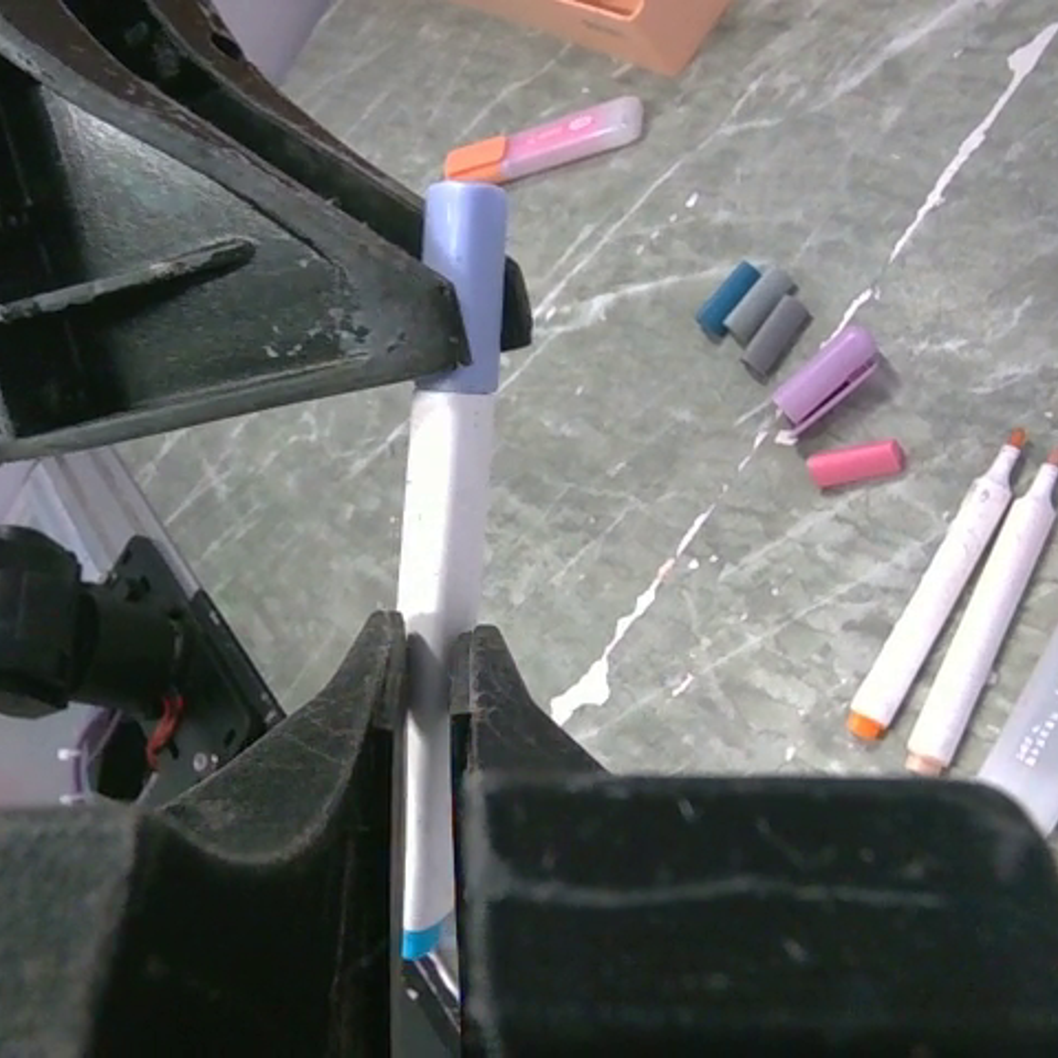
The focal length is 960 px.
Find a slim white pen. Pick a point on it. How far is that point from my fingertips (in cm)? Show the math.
Where the fingertips would meet: pixel (445, 645), depth ≈ 14.9 cm
Slim white pen: pixel (882, 688), depth ≈ 31.0 cm
Ahead = object depth − fingertip depth = 31.0 − 14.9 = 16.1 cm
Right of the fingertips ≈ 13.6 cm
Down from the fingertips ≈ 3.5 cm
Straight-line distance = √(ahead² + right² + down²) = √(16.1² + 13.6² + 3.5²) = 21.4 cm
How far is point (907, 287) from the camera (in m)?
0.352
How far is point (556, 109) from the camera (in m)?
0.502
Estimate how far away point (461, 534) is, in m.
0.141
